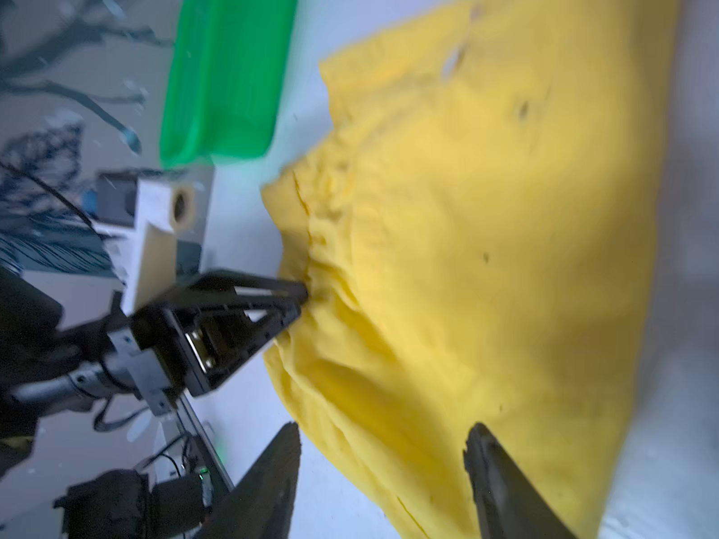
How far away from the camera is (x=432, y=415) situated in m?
0.17

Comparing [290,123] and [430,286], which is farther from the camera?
[290,123]

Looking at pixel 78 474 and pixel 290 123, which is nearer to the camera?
pixel 290 123

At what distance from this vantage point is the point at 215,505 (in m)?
0.41

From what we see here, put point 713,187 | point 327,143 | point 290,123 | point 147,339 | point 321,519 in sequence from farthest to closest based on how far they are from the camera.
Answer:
1. point 290,123
2. point 321,519
3. point 327,143
4. point 147,339
5. point 713,187

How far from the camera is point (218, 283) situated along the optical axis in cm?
25.4

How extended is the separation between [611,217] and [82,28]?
803 mm

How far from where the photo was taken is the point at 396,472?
0.16 meters

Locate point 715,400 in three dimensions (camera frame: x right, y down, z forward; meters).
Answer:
(0.131, 0.045, 0.101)

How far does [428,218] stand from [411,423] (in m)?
0.11

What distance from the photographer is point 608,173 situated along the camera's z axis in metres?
0.10

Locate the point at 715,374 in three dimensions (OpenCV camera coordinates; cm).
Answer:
(13.2, 3.6, 10.1)

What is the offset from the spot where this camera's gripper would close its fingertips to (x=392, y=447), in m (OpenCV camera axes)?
(0.012, 0.045, 0.076)

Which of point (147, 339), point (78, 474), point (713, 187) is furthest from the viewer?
point (78, 474)

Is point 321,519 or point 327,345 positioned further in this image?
point 321,519

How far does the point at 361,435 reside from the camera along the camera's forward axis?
0.18m

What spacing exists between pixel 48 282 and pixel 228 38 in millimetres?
511

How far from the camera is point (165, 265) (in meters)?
0.23

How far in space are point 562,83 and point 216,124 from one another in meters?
0.37

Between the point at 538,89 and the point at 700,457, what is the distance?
14.5 centimetres

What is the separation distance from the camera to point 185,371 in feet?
0.70

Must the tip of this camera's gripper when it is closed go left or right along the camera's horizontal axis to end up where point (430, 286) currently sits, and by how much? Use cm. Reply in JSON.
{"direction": "right", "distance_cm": 3.2}

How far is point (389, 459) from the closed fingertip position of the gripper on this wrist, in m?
0.09

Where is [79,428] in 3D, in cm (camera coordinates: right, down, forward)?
(-51.3, 27.5, 60.9)

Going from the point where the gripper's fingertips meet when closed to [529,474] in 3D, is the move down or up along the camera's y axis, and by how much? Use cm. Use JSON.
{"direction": "down", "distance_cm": 3.3}

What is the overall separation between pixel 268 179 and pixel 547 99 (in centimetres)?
37.4

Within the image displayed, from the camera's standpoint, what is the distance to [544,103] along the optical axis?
0.12 meters
